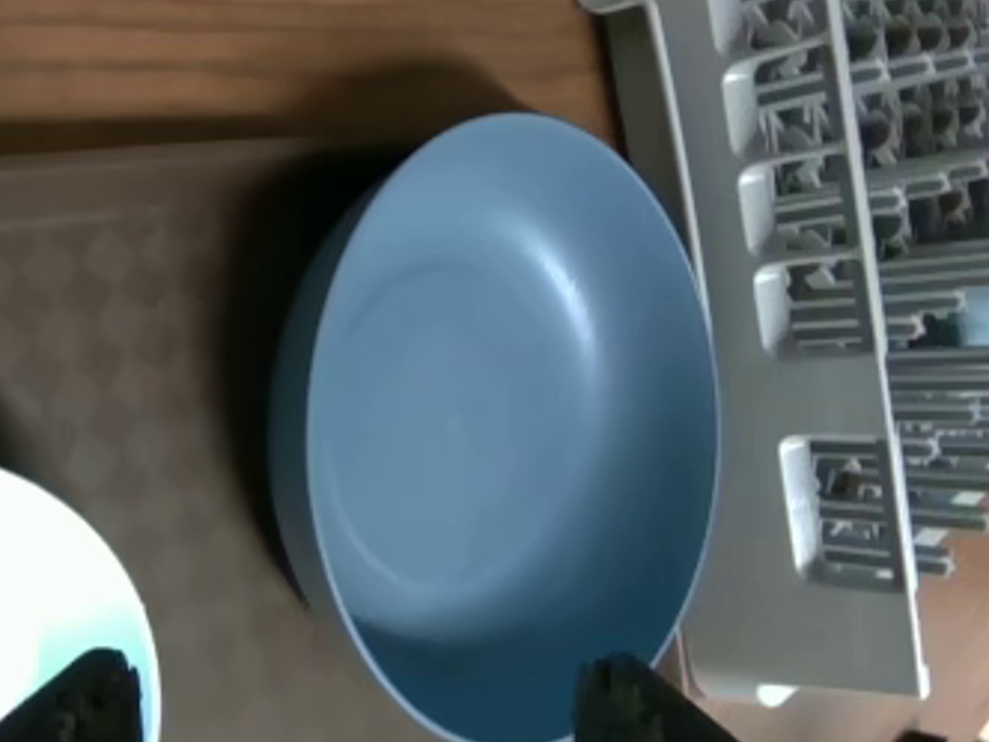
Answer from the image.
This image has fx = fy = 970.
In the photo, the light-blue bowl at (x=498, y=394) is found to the right of the gripper.
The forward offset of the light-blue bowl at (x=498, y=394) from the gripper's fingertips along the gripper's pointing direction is 10.0 in.
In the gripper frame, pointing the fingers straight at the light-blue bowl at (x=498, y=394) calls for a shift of 2.1 in to the right and 4.0 in down.
